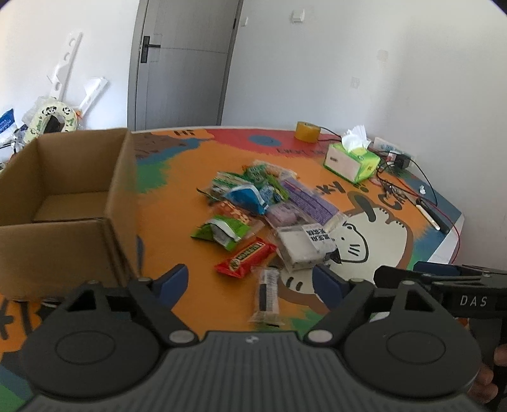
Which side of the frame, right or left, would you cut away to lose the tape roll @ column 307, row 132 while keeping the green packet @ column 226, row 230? right
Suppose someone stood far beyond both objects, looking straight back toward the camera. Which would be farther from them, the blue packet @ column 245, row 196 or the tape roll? the blue packet
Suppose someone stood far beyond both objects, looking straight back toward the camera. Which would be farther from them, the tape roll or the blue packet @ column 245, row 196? the blue packet
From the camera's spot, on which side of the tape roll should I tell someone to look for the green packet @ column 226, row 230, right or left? left
